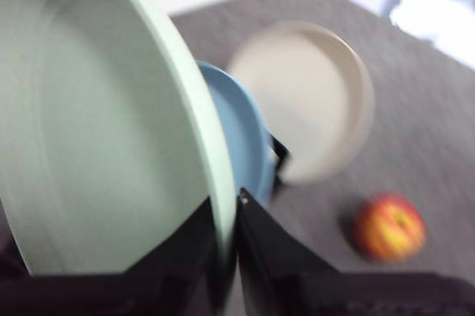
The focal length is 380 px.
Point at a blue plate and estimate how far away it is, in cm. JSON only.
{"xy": [249, 140], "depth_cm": 37.5}
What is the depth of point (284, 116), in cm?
51.4
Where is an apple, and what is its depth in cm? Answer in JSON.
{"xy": [389, 228], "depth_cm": 42.0}
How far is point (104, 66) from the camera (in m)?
0.177
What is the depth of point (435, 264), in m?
0.465
